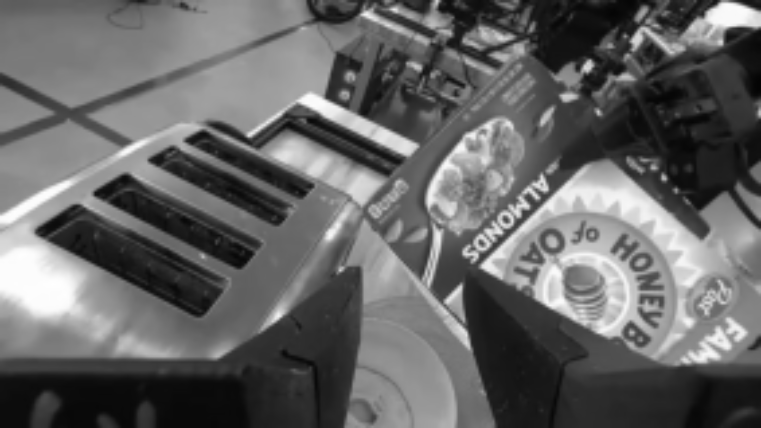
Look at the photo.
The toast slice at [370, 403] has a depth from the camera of 42cm.
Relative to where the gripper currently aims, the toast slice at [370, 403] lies 2cm left and 28cm down.
